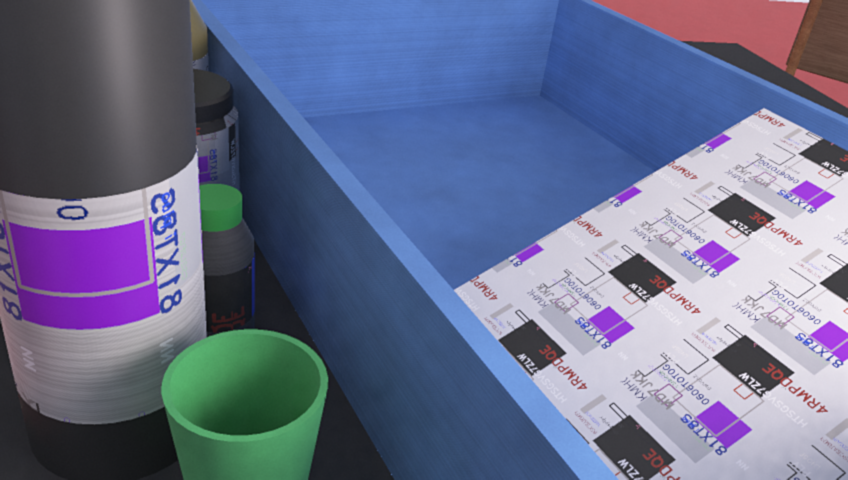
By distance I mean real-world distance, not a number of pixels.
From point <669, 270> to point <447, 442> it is 184 mm.
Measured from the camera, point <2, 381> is 410 mm away.
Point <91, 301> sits 307 mm from the camera.
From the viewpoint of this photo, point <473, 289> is 448 mm away.
